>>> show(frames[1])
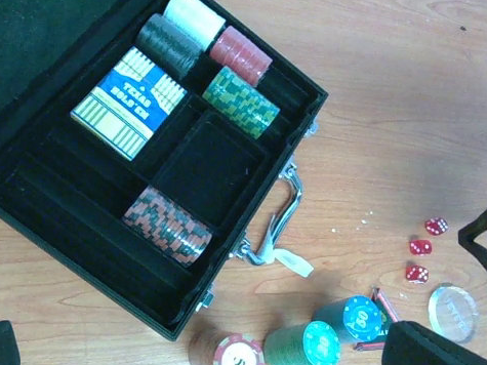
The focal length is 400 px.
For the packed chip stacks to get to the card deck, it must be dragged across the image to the left.
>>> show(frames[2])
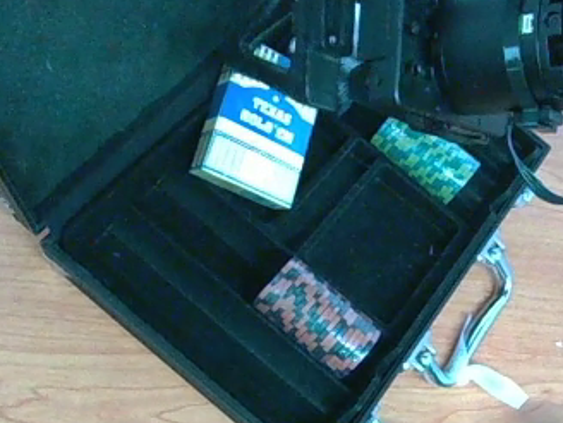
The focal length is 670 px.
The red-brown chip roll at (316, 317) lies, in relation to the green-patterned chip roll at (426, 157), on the left side of it in the image.
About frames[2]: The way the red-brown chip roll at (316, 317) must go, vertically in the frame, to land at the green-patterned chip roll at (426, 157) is up.
